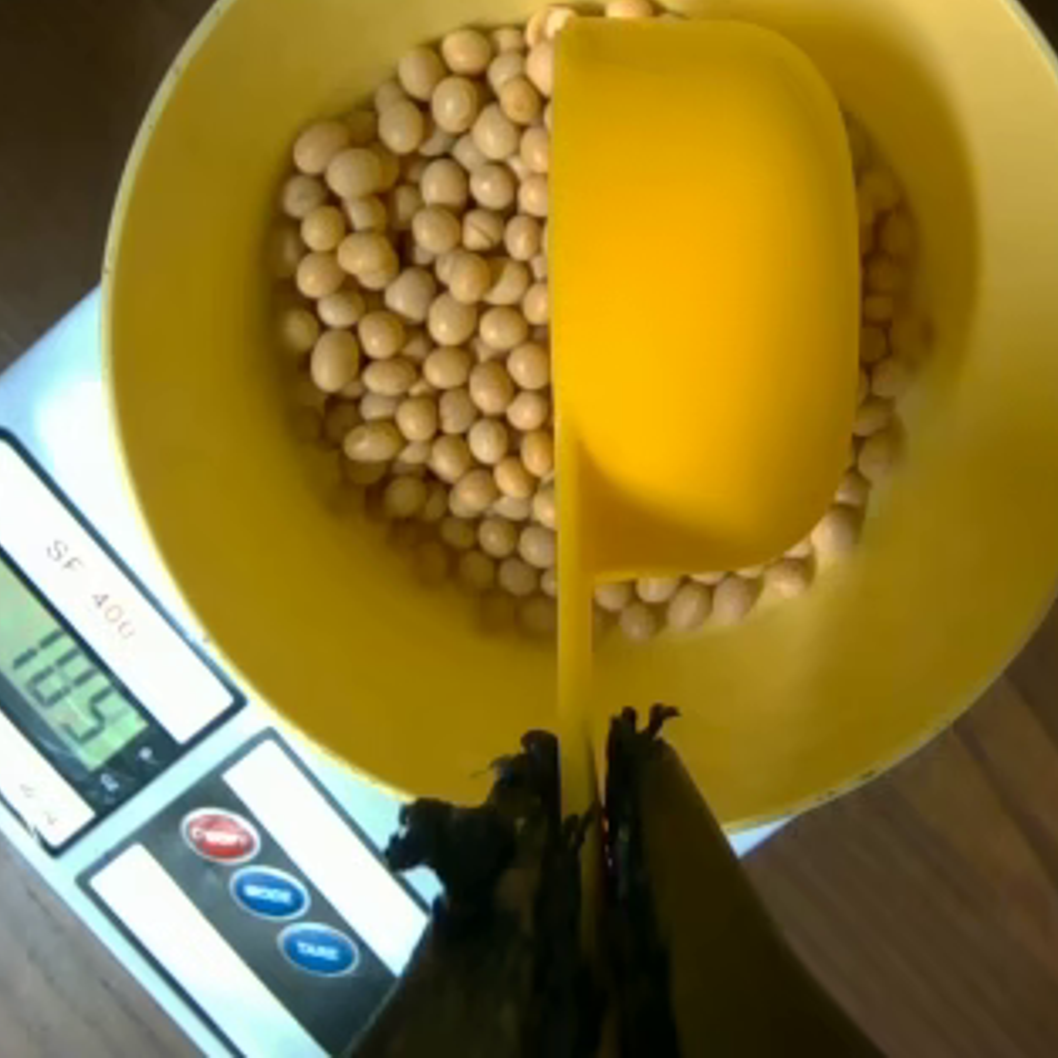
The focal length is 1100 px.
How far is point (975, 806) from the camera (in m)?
0.218
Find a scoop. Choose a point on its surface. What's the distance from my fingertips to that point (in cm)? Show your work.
Where the fingertips would meet: pixel (554, 847), depth: about 9.5 cm
Scoop: pixel (708, 261), depth: about 10.0 cm
Forward = object depth - fingertip depth = 10.0 - 9.5 = 0.5 cm
Right of the fingertips: about 1.4 cm
Down from the fingertips: about -5.1 cm
Distance = sqrt(forward^2 + right^2 + down^2) = sqrt(0.5^2 + 1.4^2 + (-5.1)^2) = 5.3 cm
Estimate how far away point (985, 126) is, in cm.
13.2
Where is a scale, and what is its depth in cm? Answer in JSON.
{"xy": [197, 826], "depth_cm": 20.7}
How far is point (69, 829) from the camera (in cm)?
21.1
